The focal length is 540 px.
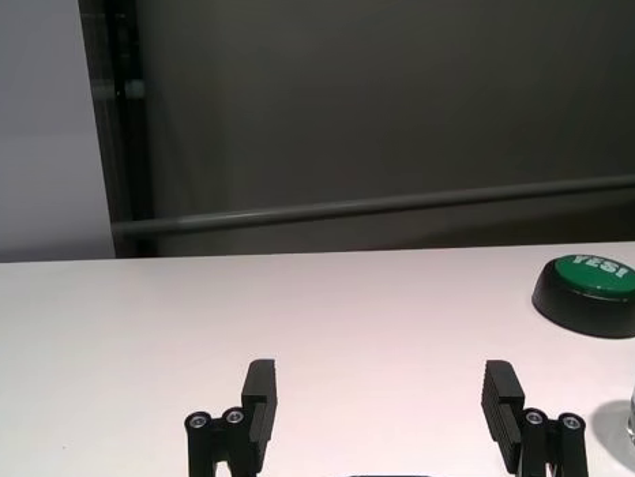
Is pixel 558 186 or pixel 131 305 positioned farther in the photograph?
pixel 558 186

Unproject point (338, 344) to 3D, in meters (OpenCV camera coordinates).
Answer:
(0.015, 0.072, 0.364)

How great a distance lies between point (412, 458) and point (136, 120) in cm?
68.6

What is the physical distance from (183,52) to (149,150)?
6.13 inches

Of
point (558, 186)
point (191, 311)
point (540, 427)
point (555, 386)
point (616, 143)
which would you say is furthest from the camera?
point (616, 143)

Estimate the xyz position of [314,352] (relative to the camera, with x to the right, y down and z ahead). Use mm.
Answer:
(-2, 75, 355)

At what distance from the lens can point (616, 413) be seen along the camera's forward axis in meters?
0.294

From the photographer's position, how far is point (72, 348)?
359 millimetres

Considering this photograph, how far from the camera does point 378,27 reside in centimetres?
82.3

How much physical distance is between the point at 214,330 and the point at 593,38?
0.885 m

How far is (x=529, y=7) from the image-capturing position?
865 millimetres

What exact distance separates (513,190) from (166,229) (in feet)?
1.767

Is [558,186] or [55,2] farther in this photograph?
[558,186]

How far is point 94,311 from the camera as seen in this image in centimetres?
40.2

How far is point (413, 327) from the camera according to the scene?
38.3 cm

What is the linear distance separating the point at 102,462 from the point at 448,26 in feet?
2.626

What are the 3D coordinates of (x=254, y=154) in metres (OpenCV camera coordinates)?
(-0.100, -0.134, 0.859)

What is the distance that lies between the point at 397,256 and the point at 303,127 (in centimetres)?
42.0

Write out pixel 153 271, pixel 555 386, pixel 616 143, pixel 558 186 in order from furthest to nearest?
pixel 616 143, pixel 558 186, pixel 153 271, pixel 555 386

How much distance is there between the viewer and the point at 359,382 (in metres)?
0.326

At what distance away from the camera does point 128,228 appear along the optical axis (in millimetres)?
725

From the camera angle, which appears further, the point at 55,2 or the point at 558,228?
the point at 558,228

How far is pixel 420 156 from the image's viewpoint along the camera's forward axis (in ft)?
3.033
